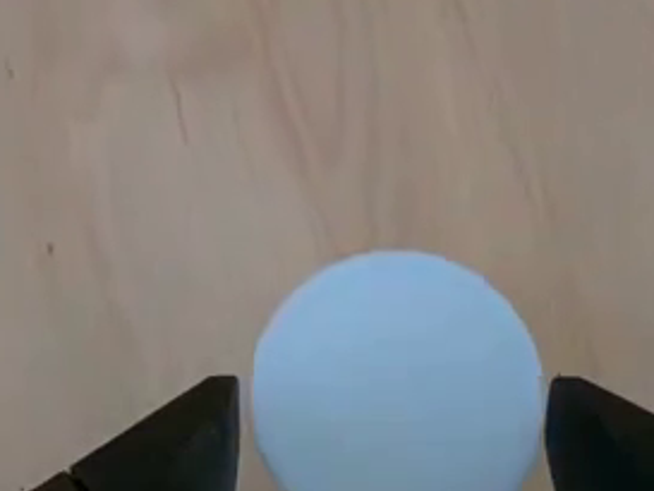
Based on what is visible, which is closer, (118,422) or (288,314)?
(288,314)

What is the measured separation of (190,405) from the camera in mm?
92

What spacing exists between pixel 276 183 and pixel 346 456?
8.5 centimetres

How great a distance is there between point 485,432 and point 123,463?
0.149 ft

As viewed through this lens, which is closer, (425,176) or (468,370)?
(468,370)

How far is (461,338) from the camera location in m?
0.098

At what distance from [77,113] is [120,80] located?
13 mm

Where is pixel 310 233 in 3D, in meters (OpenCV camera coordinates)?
(-0.004, -0.002, 0.168)

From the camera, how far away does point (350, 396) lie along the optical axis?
3.84 inches

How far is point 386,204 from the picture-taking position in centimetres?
16.7

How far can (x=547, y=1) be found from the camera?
17.4 centimetres

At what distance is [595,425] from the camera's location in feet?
0.293

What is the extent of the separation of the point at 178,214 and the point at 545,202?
79 mm

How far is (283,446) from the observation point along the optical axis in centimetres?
9.7

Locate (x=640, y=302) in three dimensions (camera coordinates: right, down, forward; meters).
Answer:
(0.063, 0.012, 0.158)

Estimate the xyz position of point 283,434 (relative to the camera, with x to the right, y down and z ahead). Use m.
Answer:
(-0.006, 0.024, 0.097)

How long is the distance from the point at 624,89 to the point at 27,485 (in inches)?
6.02

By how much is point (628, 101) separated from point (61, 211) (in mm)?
126

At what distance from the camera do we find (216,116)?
6.91 inches

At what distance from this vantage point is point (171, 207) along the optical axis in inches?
6.77

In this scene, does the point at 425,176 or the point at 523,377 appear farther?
the point at 425,176
